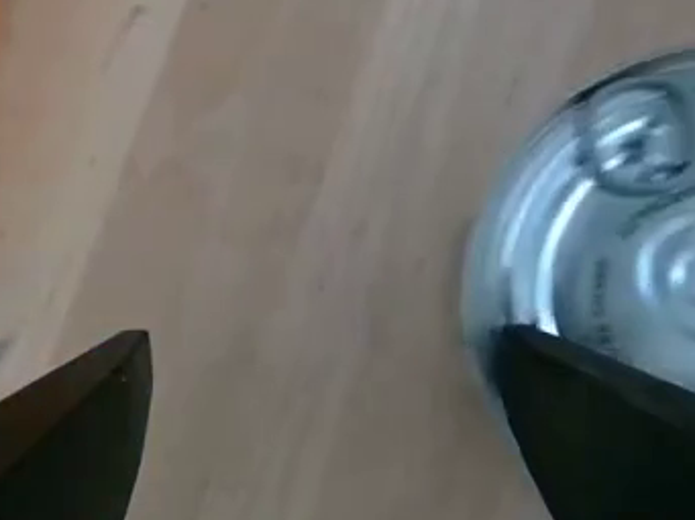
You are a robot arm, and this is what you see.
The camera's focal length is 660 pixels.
| depth to the silver tuna can | 11 cm |
| fingertip-to-silver tuna can lateral offset | Right 6 cm |
| the silver tuna can vertical displacement from TCP boresight, wrist camera | Up 2 cm |
